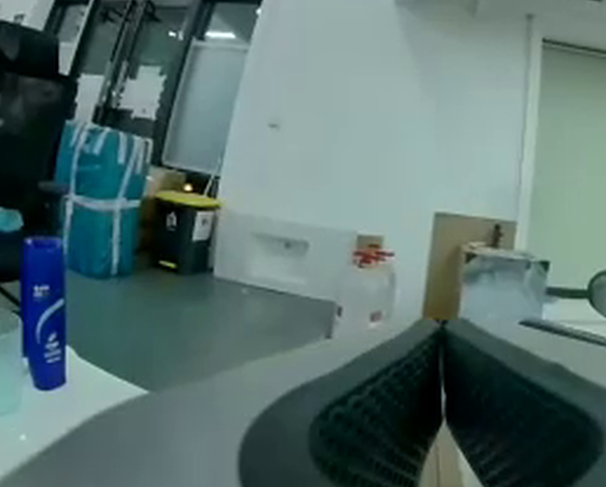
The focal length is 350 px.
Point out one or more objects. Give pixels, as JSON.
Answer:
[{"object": "bottle", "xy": [43, 311]}]

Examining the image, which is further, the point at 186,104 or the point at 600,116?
the point at 186,104

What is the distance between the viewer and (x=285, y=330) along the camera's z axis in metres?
1.972

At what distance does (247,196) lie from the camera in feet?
9.061

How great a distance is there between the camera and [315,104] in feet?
8.324

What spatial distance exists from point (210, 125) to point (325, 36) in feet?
4.268

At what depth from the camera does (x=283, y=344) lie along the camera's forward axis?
181.1cm

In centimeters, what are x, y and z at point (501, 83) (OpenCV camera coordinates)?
(139.9, -113.9, 209.7)

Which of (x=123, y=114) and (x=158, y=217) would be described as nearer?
(x=158, y=217)

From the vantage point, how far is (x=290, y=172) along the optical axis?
264.7 cm

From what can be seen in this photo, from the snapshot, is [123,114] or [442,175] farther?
[123,114]

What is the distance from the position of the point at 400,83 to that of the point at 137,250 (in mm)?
2226

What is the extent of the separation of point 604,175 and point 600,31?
3.958 feet

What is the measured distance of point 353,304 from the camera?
184.6cm

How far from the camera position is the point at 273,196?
270.1 centimetres

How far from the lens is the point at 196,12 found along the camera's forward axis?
3.067 metres

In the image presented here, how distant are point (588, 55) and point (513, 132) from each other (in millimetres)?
1012

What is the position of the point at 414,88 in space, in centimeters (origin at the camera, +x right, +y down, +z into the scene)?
(76.4, -111.2, 230.0)
